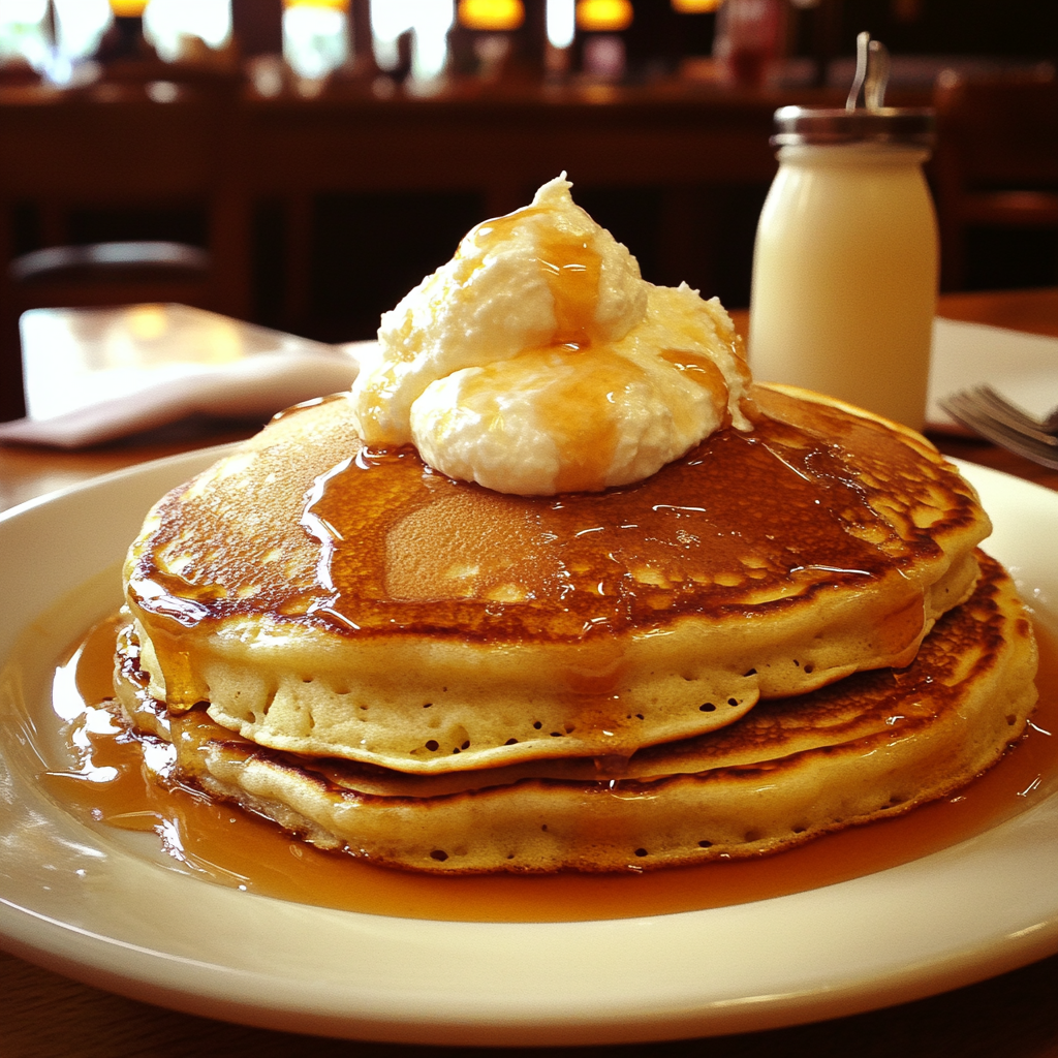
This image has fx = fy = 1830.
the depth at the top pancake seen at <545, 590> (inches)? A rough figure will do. Approx. 13 inches.
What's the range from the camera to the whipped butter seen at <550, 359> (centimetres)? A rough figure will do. Approx. 35 centimetres.
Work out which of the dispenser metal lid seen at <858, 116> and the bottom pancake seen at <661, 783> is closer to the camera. The bottom pancake.
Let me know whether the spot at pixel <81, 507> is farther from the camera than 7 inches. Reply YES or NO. YES.
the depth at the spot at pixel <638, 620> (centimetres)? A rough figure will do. Approx. 32 centimetres.
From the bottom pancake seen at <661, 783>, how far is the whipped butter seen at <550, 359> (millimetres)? Approx. 89 millimetres.
